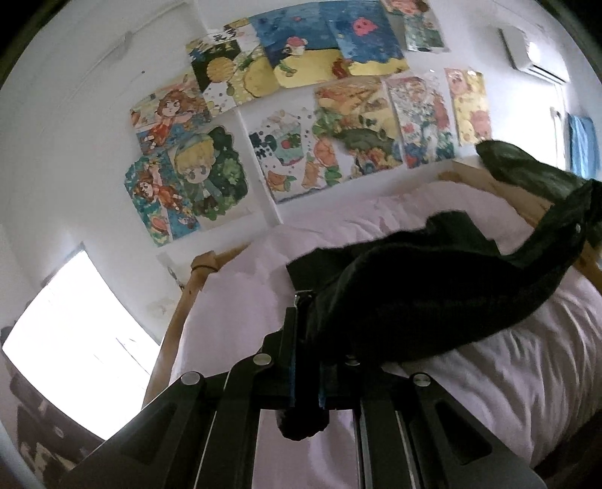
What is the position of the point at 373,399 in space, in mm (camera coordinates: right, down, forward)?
(21, 44, 56)

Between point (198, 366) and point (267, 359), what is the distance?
389 mm

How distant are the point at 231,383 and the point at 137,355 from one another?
1.600m

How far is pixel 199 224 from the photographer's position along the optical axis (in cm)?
84.1

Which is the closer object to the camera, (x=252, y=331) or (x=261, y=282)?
(x=252, y=331)

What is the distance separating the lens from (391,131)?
731 mm

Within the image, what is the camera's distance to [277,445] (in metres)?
0.231

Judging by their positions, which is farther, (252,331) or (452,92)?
(452,92)

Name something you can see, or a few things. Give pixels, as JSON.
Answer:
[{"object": "black garment", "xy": [432, 297]}]

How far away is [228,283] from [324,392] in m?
0.560

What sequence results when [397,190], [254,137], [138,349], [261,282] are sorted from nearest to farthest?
1. [261,282]
2. [254,137]
3. [397,190]
4. [138,349]

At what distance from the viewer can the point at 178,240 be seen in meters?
0.866

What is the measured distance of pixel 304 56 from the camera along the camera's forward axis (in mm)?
569

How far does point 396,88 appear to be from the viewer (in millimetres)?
645

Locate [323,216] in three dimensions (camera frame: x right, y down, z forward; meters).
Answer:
(0.075, -0.127, 0.798)

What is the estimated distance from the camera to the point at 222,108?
0.627 meters

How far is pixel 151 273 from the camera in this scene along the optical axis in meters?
0.934

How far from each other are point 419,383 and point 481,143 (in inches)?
38.67
